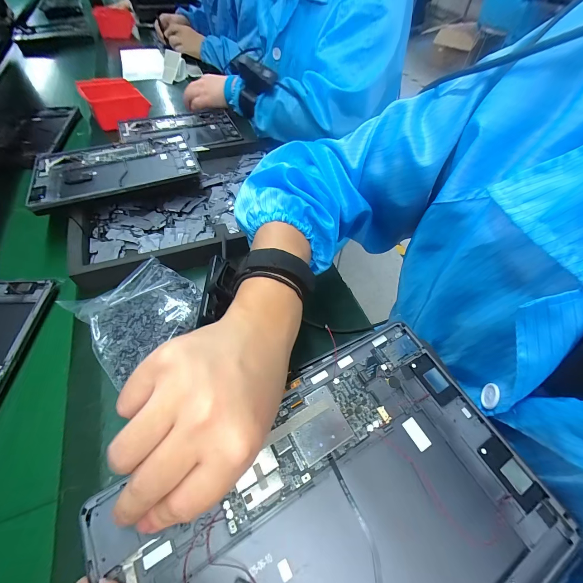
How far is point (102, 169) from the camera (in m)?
0.454
